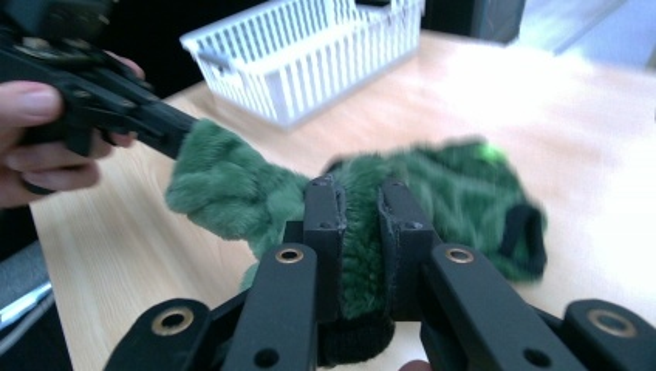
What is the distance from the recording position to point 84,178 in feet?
0.806

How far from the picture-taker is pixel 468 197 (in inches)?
8.53

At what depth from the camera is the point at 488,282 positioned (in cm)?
6.2

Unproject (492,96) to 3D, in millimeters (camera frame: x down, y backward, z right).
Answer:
(-107, -398, 198)

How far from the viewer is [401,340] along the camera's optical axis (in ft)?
0.684

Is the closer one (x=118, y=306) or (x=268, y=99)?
(x=118, y=306)

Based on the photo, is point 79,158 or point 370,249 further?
point 79,158

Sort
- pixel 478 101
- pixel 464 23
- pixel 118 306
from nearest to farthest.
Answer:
pixel 118 306 < pixel 478 101 < pixel 464 23

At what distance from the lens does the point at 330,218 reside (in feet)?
0.263

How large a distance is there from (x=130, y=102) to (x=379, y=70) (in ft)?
1.171

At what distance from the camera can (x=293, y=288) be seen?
0.201 feet

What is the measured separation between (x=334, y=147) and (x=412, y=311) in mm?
301

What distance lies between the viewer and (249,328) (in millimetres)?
52

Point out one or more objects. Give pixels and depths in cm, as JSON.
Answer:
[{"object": "basket", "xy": [310, 53], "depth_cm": 37.6}]

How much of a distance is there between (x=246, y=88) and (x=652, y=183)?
1.325ft

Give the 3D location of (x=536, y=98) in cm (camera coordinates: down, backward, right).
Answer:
(-10.1, -38.3, 24.0)

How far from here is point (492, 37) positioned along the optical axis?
1.673 metres

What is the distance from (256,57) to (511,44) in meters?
1.900
